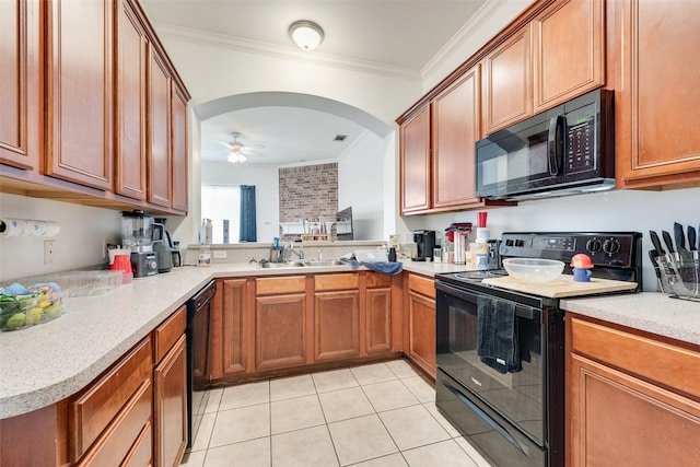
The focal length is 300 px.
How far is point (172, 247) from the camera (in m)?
2.133
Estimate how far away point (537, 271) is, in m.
1.438
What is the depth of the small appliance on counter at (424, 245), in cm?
279.9
